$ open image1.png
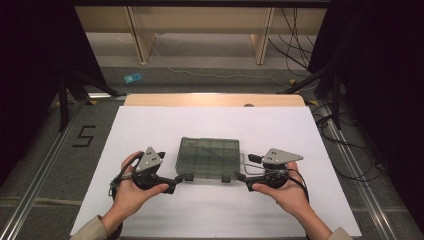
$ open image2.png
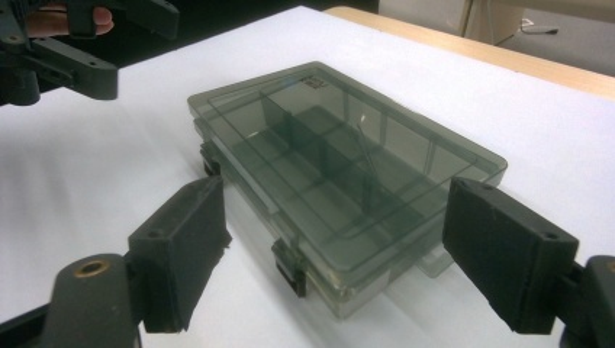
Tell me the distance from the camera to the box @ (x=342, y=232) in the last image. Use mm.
217

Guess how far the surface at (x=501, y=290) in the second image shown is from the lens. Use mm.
75

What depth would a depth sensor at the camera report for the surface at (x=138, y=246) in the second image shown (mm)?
65

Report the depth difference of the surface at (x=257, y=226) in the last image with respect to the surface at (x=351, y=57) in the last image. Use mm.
-183

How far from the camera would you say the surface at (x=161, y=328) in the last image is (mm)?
68

